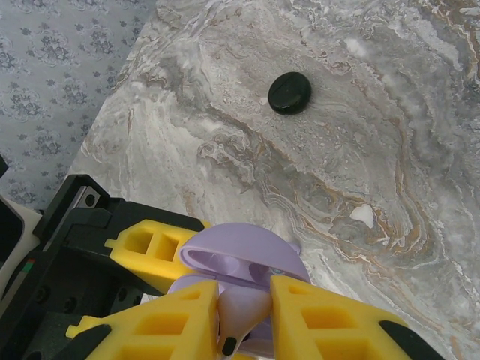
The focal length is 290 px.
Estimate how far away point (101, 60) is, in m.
0.593
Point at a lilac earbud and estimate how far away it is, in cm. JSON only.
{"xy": [238, 306], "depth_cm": 8.4}
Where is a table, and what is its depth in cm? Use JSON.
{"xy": [390, 135], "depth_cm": 26.7}
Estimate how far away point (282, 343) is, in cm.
7.2
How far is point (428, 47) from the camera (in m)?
0.269
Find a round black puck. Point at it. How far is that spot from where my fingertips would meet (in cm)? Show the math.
Where the fingertips would meet: at (244, 291), depth: about 9.3 cm
Round black puck: at (289, 93), depth: about 31.6 cm
Ahead = object depth - fingertip depth = 31.6 - 9.3 = 22.3 cm
Right of the fingertips: about 5.1 cm
Down from the fingertips: about -12.9 cm
Distance = sqrt(ahead^2 + right^2 + down^2) = sqrt(22.3^2 + 5.1^2 + (-12.9)^2) = 26.3 cm
